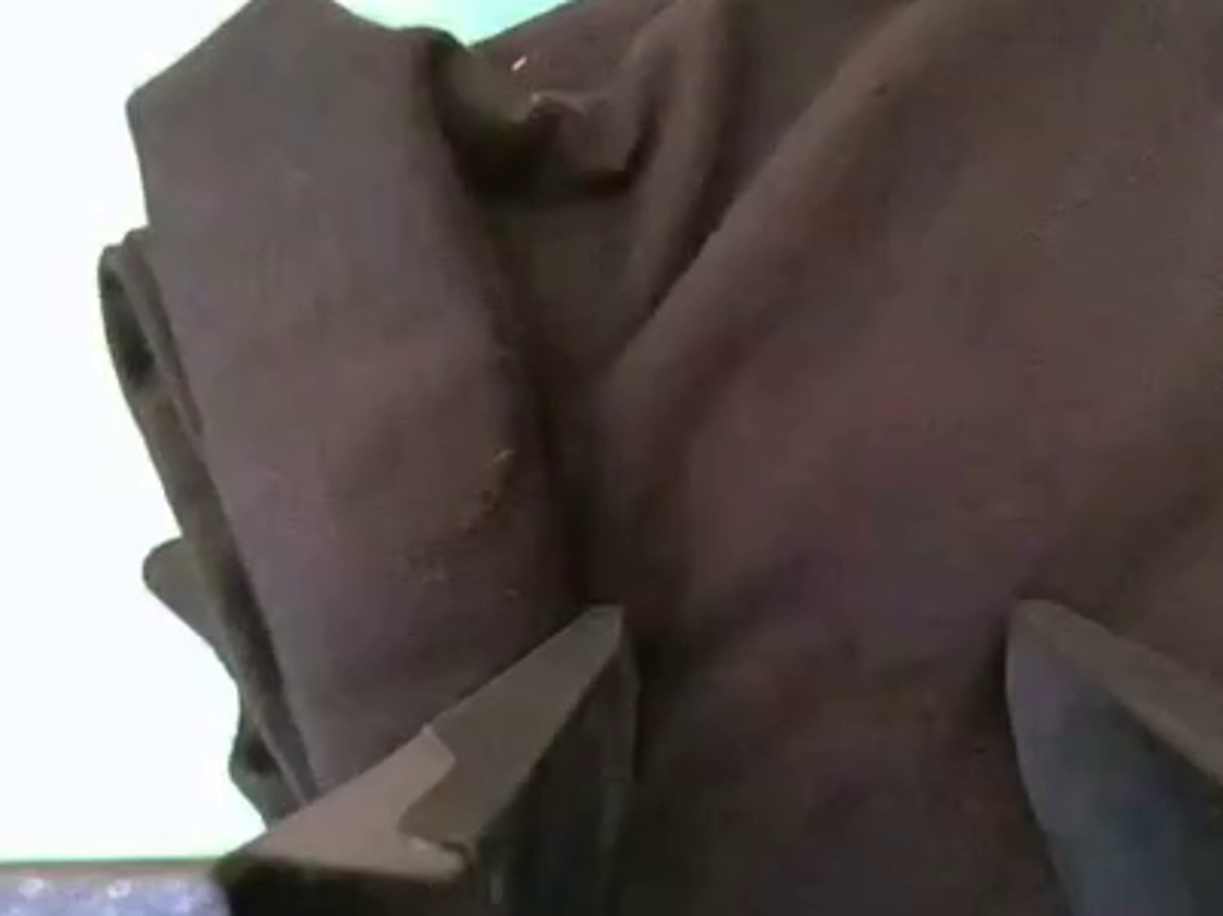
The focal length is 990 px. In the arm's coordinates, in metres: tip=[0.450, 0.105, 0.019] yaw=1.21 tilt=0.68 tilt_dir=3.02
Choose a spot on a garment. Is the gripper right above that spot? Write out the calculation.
Garment: at (850, 299)
Where the gripper would land: (823, 676)
Offset right in the picture ≈ 0.006 m
Offset up in the picture ≈ 0.045 m
Picture right, in the arm's axes = (cos(yaw), sin(yaw)) = (cos(1.21), sin(1.21)) = (0.353, 0.936)
Picture up, in the arm's axes = (-sin(yaw), cos(yaw)) = (-0.936, 0.353)
Move = offset right · picture right + offset up · picture up = 0.006 · (0.353, 0.936) + 0.045 · (-0.936, 0.353) = (-0.040, 0.022) m
Target = tip + move = (0.450, 0.105) + (-0.040, 0.022) = (0.410, 0.127) m
Length of the move = √((-0.040)² + 0.022²) = 0.046 m
Lined up (within 0.02 m)? 0.046 ≥ 0.02, so no
